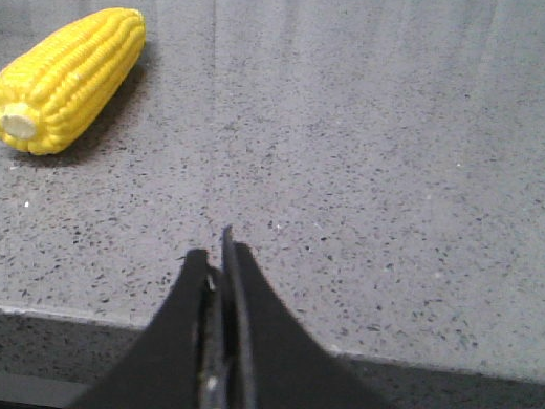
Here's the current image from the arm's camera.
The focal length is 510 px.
The physical width of the corn comes out to 0.048 metres.
